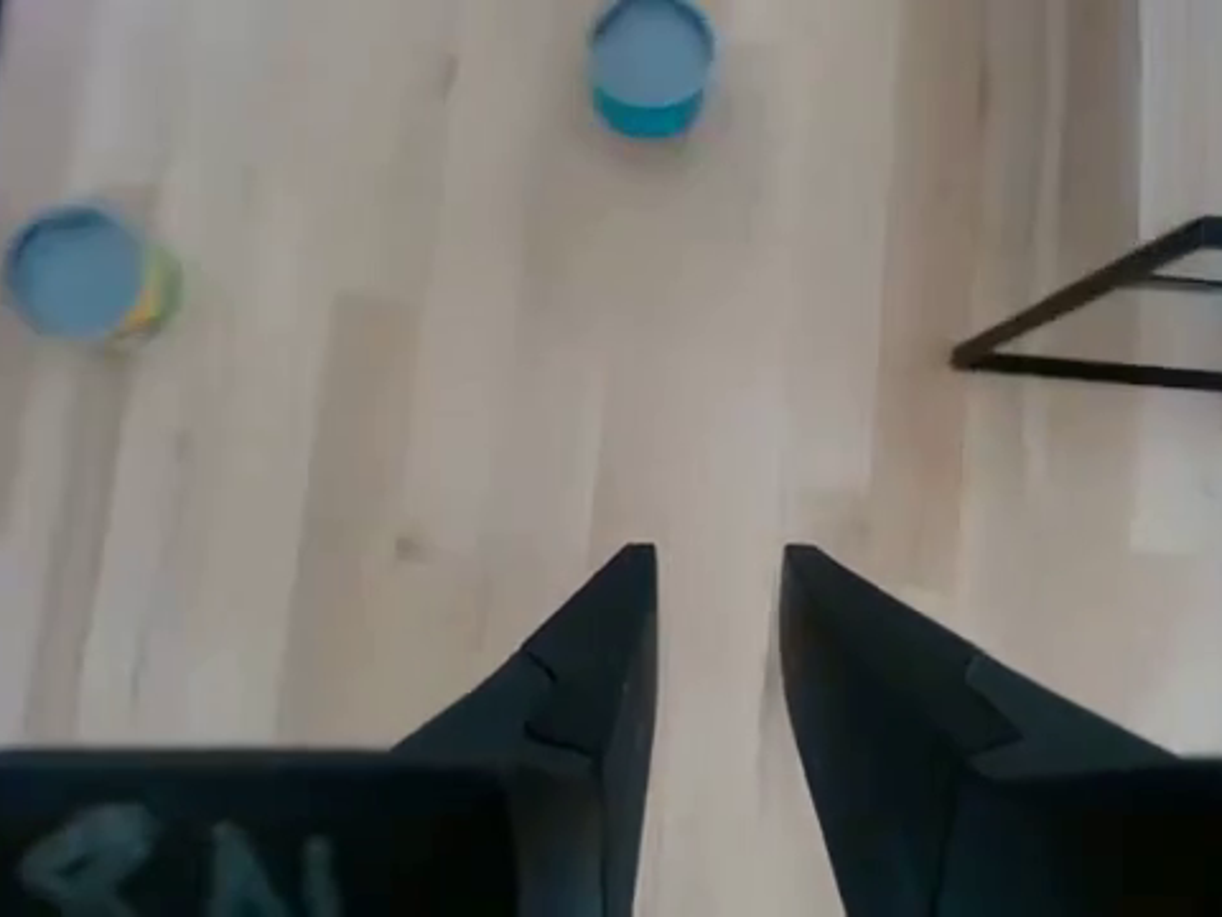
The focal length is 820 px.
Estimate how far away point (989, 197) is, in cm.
44.4
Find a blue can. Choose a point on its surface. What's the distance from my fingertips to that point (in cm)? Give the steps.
Where the fingertips would meet: pixel (711, 590), depth ~ 10.9 cm
Blue can: pixel (653, 39), depth ~ 40.4 cm
Forward = object depth - fingertip depth = 40.4 - 10.9 = 29.5 cm
Right of the fingertips ~ 0.0 cm
Down from the fingertips ~ -22.3 cm
Straight-line distance = sqrt(forward**2 + right**2 + down**2) = sqrt(29.5**2 + 0.0**2 + (-22.3)**2) = 37.0 cm
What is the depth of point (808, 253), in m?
0.435
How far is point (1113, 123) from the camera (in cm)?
45.3
